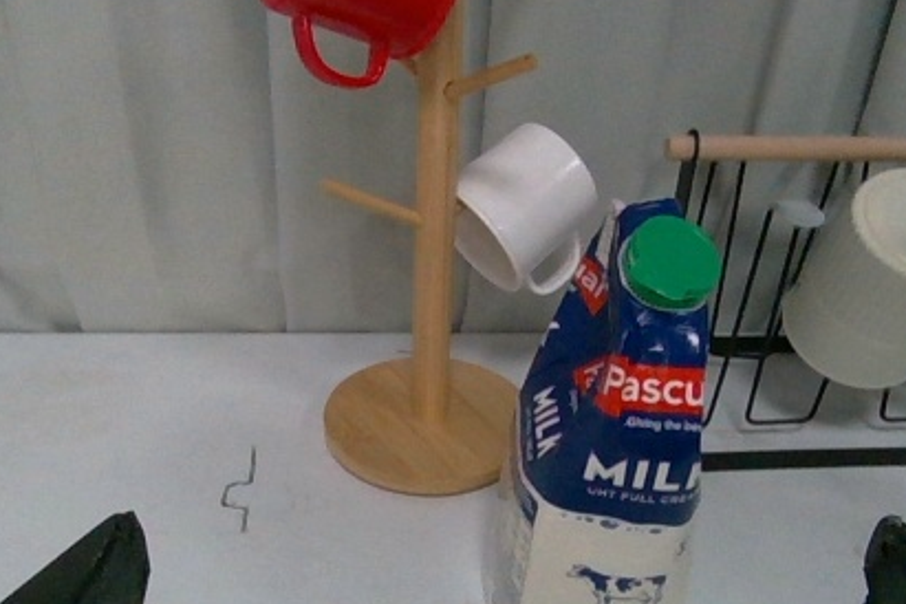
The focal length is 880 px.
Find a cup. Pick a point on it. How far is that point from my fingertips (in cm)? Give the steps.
Where the fingertips would meet: pixel (487, 522), depth ≈ 10.2 cm
Cup: pixel (530, 190), depth ≈ 46.3 cm
Forward = object depth - fingertip depth = 46.3 - 10.2 = 36.1 cm
Right of the fingertips ≈ 5.4 cm
Down from the fingertips ≈ -9.8 cm
Distance = √(forward² + right² + down²) = √(36.1² + 5.4² + (-9.8)²) = 37.8 cm
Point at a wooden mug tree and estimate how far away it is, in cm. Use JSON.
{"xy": [417, 424], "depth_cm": 52.0}
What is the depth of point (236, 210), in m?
0.560
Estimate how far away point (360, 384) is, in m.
0.554
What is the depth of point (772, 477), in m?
0.508
